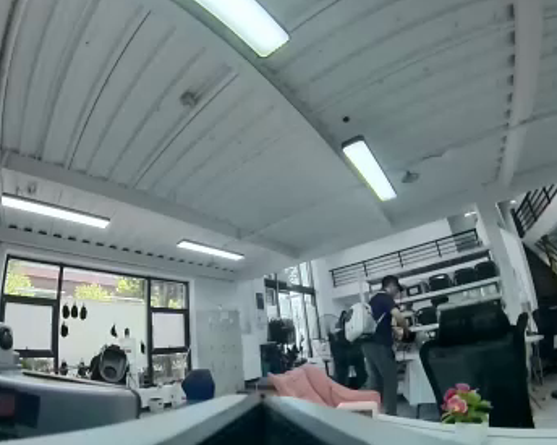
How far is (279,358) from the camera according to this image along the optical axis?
4304 millimetres

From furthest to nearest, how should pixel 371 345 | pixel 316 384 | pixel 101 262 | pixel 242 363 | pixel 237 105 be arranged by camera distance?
pixel 242 363 > pixel 101 262 > pixel 371 345 > pixel 237 105 > pixel 316 384

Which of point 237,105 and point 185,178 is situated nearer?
point 237,105

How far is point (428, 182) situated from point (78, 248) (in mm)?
5357

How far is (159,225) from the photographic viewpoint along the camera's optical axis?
3403 mm

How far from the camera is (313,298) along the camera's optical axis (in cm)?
467.6

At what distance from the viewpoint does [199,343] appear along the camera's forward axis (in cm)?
423.2

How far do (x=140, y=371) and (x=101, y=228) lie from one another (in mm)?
2599

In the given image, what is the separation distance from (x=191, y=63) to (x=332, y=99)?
111.4 centimetres

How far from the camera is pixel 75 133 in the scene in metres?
1.80

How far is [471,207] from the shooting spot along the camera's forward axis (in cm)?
329.8

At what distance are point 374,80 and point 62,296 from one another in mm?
4989

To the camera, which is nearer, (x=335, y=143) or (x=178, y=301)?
(x=335, y=143)

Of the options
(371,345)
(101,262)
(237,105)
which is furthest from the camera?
(101,262)

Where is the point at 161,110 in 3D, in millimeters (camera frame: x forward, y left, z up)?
(1865, 926, 937)

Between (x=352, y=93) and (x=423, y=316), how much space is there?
2.77m

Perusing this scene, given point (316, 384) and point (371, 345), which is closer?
point (316, 384)

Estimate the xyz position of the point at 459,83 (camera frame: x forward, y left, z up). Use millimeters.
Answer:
(1822, -1541, 1284)

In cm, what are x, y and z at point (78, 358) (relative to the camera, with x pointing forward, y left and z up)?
(286.7, 329.0, -203.9)

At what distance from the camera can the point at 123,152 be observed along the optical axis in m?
2.15

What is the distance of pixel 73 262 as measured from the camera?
3322 millimetres

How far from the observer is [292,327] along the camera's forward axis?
4.47m

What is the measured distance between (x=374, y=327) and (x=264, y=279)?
9.936 ft
